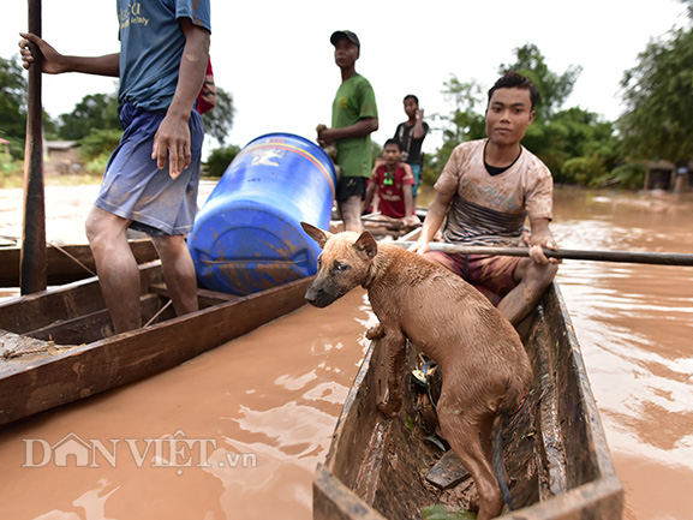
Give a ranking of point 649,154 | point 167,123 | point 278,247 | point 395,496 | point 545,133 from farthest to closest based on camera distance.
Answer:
point 545,133 > point 649,154 > point 278,247 > point 167,123 > point 395,496

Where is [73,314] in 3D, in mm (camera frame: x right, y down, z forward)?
(-1891, 375, 3022)

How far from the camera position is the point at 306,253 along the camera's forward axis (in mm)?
3610

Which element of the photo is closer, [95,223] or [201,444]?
[201,444]

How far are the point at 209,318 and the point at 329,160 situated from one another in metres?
2.21

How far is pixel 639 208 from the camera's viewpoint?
51.8ft

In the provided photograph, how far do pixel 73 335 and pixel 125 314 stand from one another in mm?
666

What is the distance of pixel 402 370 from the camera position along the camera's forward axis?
185cm

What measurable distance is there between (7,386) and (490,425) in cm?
193

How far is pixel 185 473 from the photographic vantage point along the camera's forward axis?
1847 mm

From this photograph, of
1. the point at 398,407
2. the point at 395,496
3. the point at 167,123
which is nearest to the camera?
the point at 395,496

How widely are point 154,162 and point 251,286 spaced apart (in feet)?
5.01

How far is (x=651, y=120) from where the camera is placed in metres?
20.3

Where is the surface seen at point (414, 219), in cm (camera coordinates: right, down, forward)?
(116, -69, 710)

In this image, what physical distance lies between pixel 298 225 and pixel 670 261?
97.2 inches

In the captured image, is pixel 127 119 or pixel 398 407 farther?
pixel 127 119

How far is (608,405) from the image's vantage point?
8.05 ft

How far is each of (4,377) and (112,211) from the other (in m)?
1.02

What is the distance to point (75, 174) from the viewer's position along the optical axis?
23.8 metres

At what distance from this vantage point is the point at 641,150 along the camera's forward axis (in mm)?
21715

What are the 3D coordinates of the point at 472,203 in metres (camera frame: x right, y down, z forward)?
(0.92, -0.41, 3.04)

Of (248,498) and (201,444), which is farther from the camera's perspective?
(201,444)

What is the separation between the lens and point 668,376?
9.12 ft
